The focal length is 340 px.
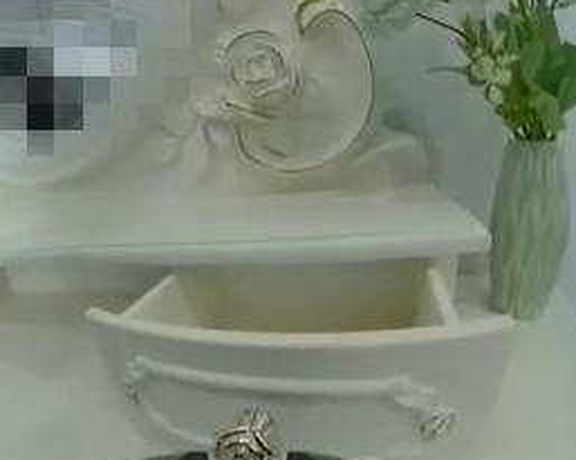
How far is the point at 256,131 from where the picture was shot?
0.272 metres

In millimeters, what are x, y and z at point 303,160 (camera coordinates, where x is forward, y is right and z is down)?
(273, 13, -55)

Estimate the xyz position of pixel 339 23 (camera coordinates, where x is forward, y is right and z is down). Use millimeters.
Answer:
(238, 40, -151)

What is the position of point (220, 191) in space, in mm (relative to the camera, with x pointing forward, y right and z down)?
(300, -59, -35)

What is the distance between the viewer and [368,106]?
252 millimetres

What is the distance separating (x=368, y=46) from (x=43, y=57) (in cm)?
34.1

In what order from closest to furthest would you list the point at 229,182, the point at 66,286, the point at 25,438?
1. the point at 25,438
2. the point at 229,182
3. the point at 66,286

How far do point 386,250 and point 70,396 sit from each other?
9.14 inches

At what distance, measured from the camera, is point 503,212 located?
0.723 feet

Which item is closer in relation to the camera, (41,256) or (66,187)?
(41,256)

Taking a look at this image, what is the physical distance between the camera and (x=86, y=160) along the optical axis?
1.015ft

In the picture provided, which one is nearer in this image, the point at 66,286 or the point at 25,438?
the point at 25,438

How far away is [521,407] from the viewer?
16.4cm

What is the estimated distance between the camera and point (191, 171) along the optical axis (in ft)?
0.988

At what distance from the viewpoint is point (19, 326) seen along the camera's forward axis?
296 mm

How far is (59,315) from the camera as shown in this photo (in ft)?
1.020

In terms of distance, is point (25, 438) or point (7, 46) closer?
point (25, 438)

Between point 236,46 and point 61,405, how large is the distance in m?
0.298

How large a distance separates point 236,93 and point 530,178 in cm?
21.1

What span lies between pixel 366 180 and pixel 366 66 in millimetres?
85

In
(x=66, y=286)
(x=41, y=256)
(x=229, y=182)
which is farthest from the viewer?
(x=66, y=286)

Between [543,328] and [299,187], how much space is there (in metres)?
0.219

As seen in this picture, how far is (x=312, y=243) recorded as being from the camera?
0.525 ft
